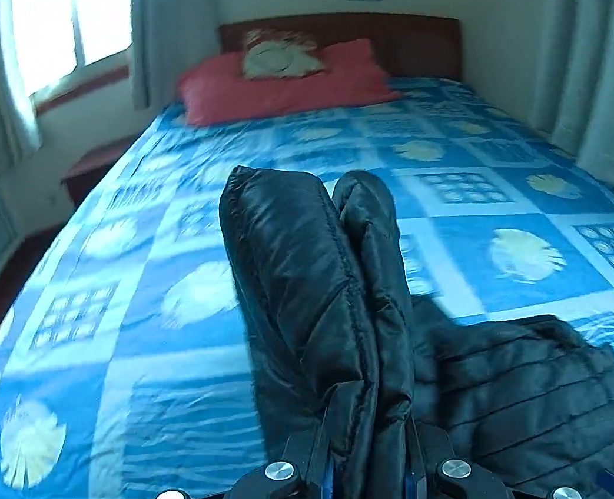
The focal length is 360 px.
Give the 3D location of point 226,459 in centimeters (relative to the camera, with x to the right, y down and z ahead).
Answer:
(-8.5, 19.7, 30.0)

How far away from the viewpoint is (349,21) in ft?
4.82

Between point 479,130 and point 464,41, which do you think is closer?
point 479,130

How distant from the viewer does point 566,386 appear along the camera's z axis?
0.27m

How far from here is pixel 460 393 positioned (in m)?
0.29

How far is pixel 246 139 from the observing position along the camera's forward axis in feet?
3.44

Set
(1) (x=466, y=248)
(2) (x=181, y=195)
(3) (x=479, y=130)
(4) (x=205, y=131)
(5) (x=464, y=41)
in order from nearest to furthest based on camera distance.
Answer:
(1) (x=466, y=248) < (2) (x=181, y=195) < (3) (x=479, y=130) < (4) (x=205, y=131) < (5) (x=464, y=41)

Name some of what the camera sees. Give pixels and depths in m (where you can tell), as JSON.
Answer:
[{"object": "jacket", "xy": [316, 293]}, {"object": "dark wooden nightstand", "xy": [93, 168], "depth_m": 1.439}, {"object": "red pillow", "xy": [282, 82], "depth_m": 1.290}, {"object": "bedspread", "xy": [511, 199], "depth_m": 0.645}, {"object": "wooden headboard", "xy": [412, 34], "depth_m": 1.497}]

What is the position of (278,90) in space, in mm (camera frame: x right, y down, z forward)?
(-127, -606, 1279)

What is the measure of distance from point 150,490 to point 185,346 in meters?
0.18

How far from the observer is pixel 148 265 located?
22.98 inches

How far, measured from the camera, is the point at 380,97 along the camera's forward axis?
4.240 feet

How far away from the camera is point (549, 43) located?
0.73 meters

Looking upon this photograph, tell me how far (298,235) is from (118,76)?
194.9 centimetres

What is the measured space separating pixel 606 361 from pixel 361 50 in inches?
59.89

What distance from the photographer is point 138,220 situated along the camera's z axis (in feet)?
2.37

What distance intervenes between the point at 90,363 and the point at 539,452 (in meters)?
0.53

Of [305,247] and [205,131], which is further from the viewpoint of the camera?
[205,131]
